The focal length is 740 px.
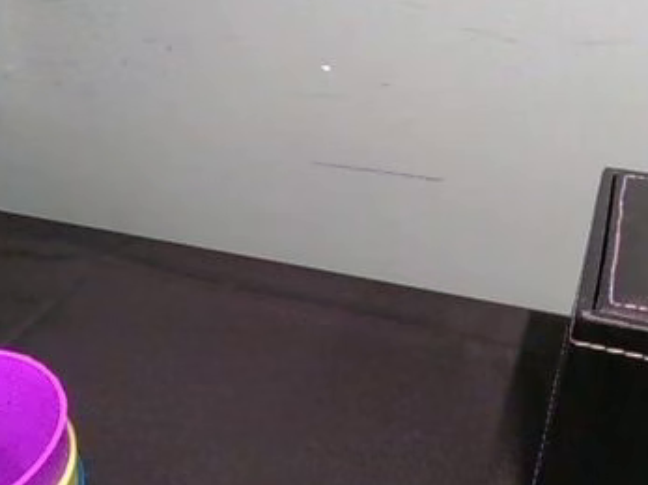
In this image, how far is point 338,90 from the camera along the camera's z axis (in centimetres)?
66.0

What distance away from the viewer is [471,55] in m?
0.606

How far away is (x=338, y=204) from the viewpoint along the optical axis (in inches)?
28.04

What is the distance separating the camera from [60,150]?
80.6 centimetres

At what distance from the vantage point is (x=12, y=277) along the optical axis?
0.423 metres

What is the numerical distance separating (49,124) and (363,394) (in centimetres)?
59.0

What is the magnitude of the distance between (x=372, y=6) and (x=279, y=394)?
391 millimetres

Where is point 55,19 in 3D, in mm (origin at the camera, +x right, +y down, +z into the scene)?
(-264, -217, 735)

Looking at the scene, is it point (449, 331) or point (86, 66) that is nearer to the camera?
point (449, 331)

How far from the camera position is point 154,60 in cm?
71.4

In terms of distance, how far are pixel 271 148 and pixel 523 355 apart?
0.407 meters

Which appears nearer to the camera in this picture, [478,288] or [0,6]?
[478,288]

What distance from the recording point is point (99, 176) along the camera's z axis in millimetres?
803

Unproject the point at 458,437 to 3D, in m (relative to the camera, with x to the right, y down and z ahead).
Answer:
(0.058, 0.084, 0.310)

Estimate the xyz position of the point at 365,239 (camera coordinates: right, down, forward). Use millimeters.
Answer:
(40, -2, 719)

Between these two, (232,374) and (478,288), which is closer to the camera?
(232,374)

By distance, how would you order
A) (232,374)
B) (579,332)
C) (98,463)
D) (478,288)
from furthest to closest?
(478,288) → (232,374) → (98,463) → (579,332)

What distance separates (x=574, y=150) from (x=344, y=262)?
0.244 m

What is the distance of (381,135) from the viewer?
0.665m

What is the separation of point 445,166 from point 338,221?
0.121m

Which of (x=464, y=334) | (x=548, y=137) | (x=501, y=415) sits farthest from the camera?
(x=548, y=137)

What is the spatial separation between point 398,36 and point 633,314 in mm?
441

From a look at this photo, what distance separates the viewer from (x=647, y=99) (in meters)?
0.574
